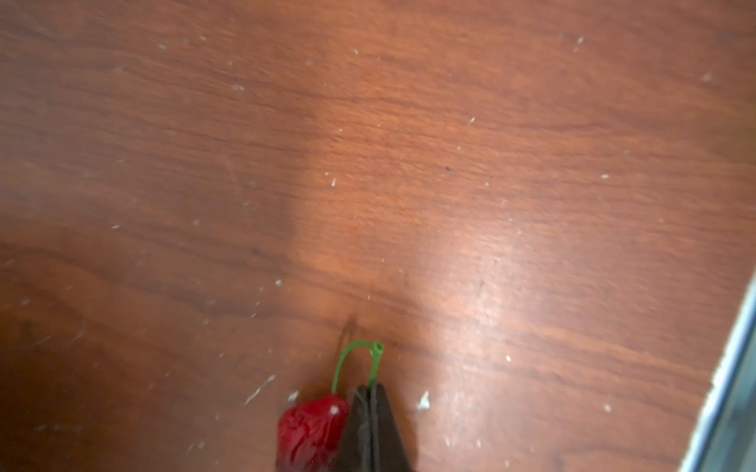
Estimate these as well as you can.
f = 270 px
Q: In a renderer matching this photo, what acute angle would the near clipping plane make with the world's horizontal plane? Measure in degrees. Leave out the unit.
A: 3
